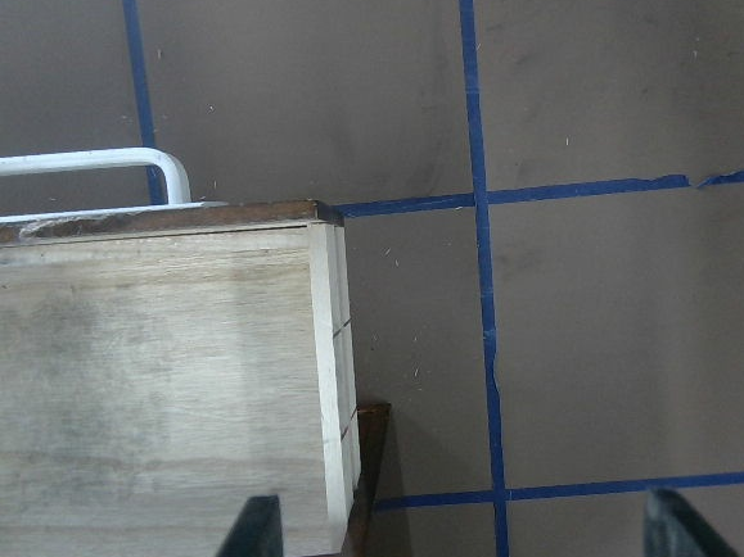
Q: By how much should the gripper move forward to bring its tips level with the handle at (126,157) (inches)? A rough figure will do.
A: The gripper's remaining advance to be level with the handle at (126,157) is 6 in.
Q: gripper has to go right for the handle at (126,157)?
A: No
